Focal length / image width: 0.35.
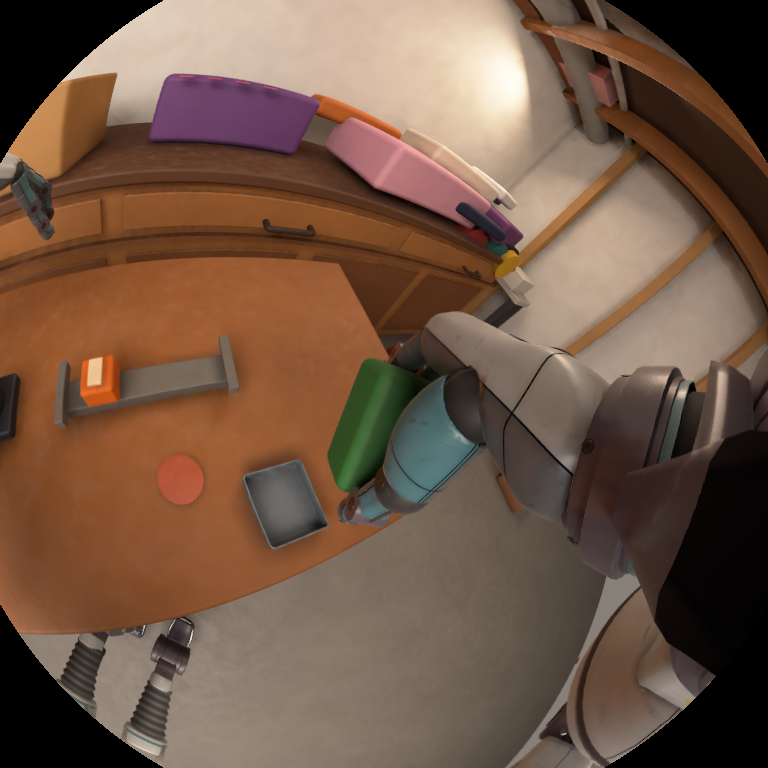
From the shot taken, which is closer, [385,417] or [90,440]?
[385,417]

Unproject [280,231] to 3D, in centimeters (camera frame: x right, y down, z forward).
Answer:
(-33.8, -49.7, 72.7)

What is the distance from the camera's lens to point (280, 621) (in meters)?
0.76

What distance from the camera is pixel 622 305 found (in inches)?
60.52

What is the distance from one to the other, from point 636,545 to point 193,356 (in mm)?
597

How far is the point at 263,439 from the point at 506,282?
2.28 metres

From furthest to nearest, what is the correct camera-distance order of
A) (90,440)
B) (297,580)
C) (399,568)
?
(399,568)
(297,580)
(90,440)

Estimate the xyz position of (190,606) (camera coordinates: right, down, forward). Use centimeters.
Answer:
(-29.9, 34.3, 22.9)

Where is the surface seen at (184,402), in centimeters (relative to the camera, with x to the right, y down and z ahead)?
(-36.6, 3.4, 39.4)

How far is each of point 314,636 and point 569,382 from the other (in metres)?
1.39

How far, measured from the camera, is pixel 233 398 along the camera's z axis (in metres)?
0.46

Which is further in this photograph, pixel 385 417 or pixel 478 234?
pixel 478 234

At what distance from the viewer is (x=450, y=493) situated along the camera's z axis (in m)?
1.62

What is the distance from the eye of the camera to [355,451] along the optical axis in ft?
0.53

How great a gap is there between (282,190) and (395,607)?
1862 millimetres

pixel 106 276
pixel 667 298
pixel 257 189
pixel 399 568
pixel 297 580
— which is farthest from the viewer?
pixel 667 298

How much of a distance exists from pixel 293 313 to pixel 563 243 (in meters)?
2.59

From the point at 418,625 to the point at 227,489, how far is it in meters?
1.39

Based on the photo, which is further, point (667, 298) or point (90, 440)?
point (667, 298)

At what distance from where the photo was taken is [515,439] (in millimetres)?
70

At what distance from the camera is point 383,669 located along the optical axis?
79.1 centimetres

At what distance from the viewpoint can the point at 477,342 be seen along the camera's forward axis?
0.10 meters

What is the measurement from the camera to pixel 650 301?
4.573 feet
